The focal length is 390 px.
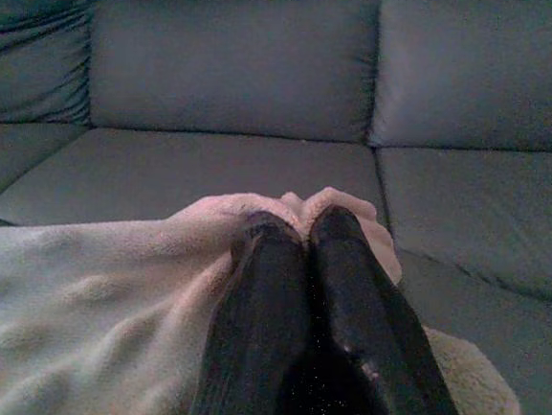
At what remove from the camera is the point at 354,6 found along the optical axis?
0.66 m

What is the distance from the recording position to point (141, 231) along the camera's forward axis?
0.342ft

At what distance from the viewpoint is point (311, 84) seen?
676mm

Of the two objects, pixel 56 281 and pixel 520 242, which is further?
pixel 520 242

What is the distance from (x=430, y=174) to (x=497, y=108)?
17.4 centimetres

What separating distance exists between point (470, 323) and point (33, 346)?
0.37 meters

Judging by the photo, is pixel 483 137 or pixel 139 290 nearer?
pixel 139 290

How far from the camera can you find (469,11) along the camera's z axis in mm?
629

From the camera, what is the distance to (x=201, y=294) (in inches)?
3.73

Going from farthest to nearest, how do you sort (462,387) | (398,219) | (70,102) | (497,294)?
(70,102) → (398,219) → (497,294) → (462,387)

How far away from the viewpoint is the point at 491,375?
0.08m

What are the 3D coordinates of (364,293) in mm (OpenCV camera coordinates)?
(14, 14, 64)

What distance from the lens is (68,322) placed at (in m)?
0.10

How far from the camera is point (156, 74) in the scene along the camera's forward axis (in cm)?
70.2

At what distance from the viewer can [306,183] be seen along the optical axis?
0.57m

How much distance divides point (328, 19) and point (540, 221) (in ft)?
1.48

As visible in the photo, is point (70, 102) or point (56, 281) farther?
point (70, 102)

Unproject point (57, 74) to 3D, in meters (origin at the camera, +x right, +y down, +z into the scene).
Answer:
(-0.419, -0.255, 0.735)

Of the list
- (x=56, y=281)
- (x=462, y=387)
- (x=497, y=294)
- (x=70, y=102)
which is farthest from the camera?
(x=70, y=102)

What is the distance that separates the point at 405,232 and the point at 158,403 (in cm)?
43.9

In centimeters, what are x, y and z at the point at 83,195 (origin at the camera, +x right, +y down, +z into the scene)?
(-27.1, -1.6, 54.5)

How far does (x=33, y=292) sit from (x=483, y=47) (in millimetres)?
712

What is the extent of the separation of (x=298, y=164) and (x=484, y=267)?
29.9cm
